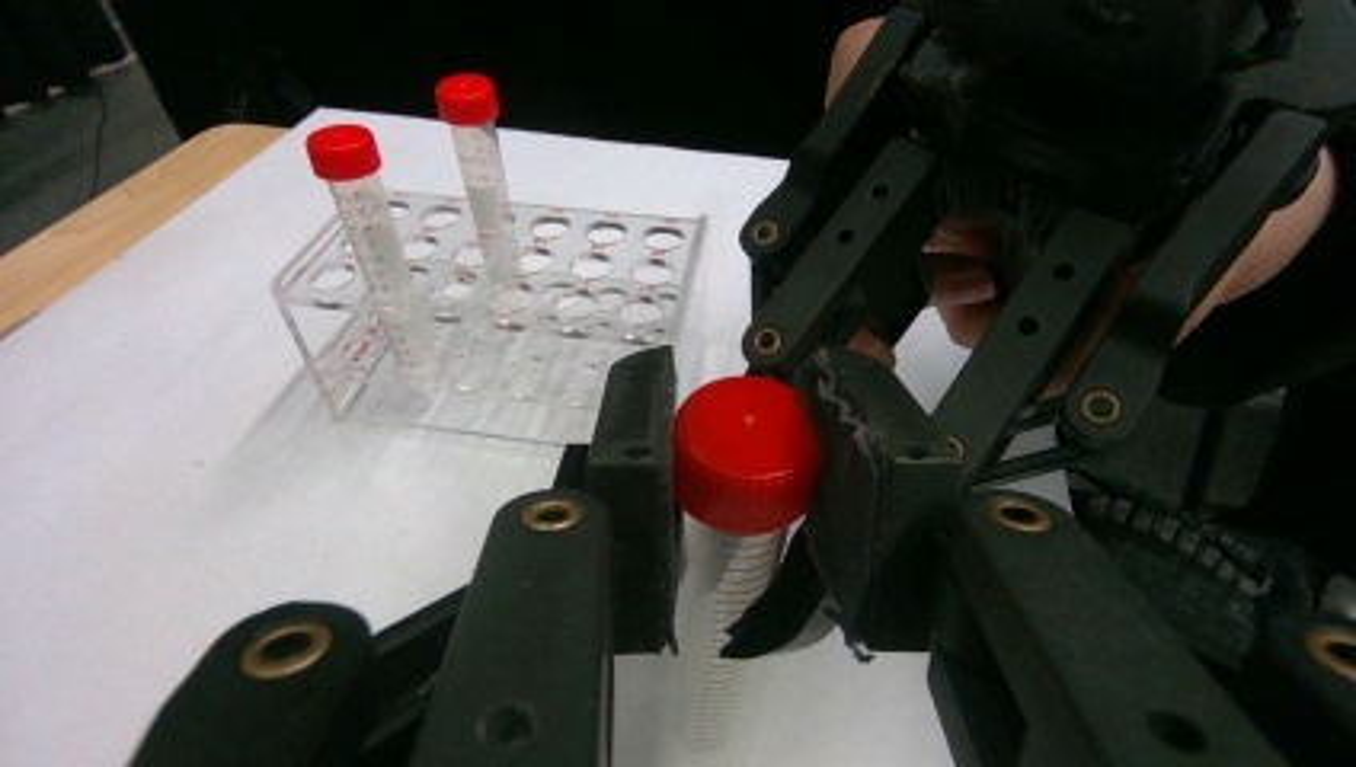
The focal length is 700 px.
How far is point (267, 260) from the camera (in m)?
0.39
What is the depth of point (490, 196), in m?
0.28
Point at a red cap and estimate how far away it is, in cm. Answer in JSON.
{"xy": [746, 445], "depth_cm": 8.4}
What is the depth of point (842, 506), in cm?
8.1
